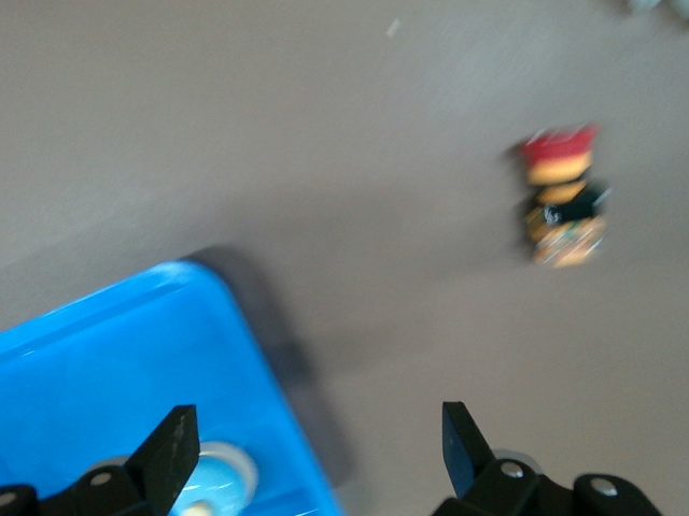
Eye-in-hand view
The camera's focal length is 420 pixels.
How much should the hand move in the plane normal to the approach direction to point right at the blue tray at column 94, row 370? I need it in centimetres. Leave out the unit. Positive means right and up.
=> [-18.9, -4.7]
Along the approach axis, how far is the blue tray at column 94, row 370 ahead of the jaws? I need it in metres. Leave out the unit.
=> 0.162
